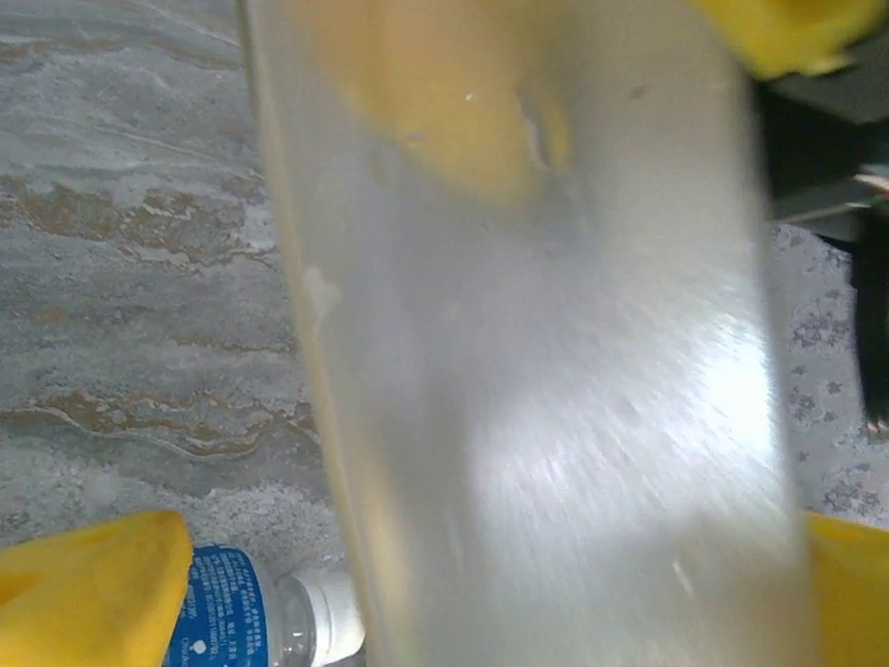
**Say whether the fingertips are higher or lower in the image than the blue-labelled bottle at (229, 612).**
higher

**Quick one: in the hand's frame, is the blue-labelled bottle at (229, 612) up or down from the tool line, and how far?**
69 millimetres down

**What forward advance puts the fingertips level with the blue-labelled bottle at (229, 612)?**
37 millimetres

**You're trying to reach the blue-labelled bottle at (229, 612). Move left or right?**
left

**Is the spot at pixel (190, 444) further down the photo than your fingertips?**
no

